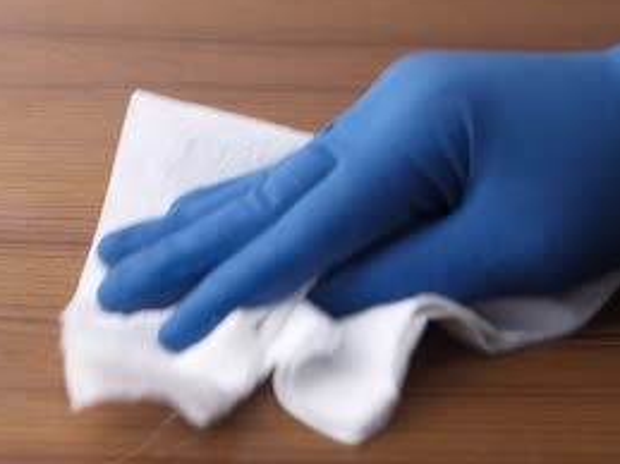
**Question:** Estimate the distance from the camera to the folded cloth near (283, 331). Report lengths in m. Just the number.
**Answer:** 0.564

**Question:** Is the camera more than 0.9 meters away from the spot at (611, 89)? (Y/N)
**Answer:** N

**Question:** How far from the camera would you say the spot at (554, 345) is in m? Just the number.
**Answer:** 0.574

